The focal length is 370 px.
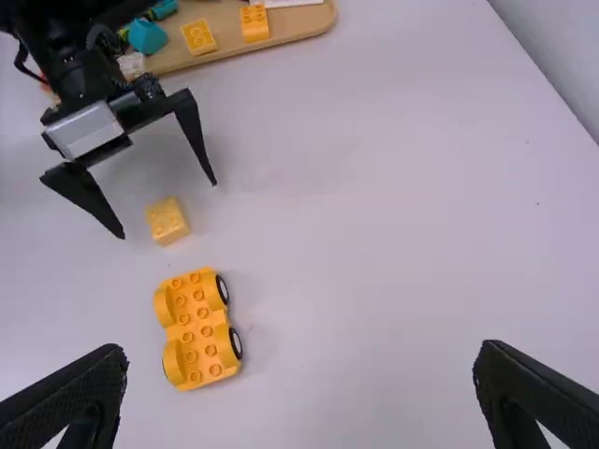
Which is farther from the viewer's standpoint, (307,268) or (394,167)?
(394,167)

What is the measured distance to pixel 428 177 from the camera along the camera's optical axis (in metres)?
0.364

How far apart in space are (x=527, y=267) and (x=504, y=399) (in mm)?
285

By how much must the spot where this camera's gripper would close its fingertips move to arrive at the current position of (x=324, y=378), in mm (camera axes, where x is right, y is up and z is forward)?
(19, -88, 206)

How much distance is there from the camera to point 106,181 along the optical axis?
0.397 m

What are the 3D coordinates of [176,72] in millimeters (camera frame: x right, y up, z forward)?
(-153, 193, 450)

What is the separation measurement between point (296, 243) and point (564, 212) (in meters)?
0.253

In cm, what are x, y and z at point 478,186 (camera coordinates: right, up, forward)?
(17.4, 4.1, 35.6)

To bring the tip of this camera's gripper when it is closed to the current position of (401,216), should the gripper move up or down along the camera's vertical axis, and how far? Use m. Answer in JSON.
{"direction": "up", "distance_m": 0.047}

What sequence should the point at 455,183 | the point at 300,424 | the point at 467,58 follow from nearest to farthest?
the point at 300,424 < the point at 455,183 < the point at 467,58

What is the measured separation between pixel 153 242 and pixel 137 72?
22.3cm

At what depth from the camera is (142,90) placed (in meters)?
0.294

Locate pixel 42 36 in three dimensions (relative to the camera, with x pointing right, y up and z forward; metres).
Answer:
(-0.191, 0.142, 0.269)

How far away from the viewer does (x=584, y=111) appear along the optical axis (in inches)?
15.45

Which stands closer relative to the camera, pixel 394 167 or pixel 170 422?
pixel 170 422

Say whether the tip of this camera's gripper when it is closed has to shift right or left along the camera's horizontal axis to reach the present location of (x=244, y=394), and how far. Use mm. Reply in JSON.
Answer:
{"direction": "left", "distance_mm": 47}

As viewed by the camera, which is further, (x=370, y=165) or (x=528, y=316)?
(x=370, y=165)

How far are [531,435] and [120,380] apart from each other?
0.322ft

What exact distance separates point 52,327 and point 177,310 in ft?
0.429

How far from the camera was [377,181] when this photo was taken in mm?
367

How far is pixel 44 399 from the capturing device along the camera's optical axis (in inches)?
2.61

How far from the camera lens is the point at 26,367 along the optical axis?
0.326 meters

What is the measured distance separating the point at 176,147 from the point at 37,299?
204 millimetres

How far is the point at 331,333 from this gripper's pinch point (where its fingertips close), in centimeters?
22.8

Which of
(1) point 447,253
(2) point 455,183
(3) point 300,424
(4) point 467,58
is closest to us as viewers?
(3) point 300,424

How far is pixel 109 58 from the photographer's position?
0.300 m

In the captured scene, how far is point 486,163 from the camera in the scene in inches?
14.39
